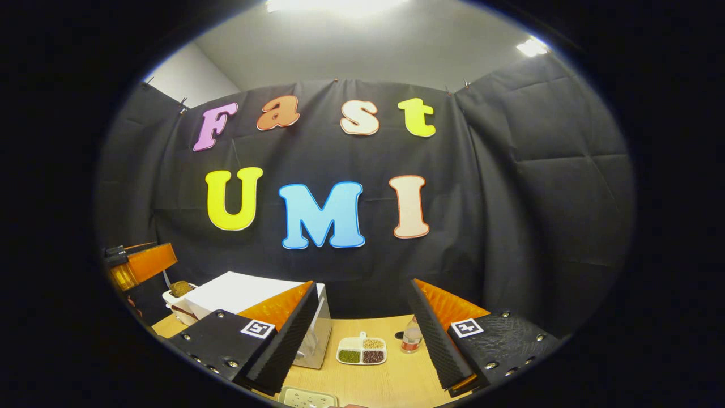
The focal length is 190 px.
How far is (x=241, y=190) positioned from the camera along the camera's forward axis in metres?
0.585

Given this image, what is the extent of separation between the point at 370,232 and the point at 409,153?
38.4cm

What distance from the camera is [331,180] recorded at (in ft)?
2.106

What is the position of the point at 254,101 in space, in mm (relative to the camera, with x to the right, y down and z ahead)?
(-520, -582, 593)

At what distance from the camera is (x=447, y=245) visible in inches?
24.98

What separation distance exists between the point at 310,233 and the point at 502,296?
748mm

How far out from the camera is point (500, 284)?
0.422 metres

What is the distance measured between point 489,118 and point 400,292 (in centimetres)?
84.2

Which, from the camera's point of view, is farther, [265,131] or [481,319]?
[265,131]

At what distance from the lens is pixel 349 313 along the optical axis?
63.0 centimetres

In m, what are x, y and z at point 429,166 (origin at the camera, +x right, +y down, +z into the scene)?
(0.264, -0.191, 0.669)

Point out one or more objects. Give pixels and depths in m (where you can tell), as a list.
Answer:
- small plastic bottle [412, 339]: 0.346 m
- table [396, 380]
- microwave oven [238, 294]: 0.357 m

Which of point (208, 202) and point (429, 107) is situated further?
point (429, 107)

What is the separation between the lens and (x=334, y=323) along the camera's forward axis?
0.535 metres

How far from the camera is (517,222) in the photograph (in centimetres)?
39.7

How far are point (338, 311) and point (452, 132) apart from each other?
0.985 m

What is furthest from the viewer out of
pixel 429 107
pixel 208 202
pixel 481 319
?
pixel 429 107

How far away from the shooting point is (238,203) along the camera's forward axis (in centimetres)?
58.1
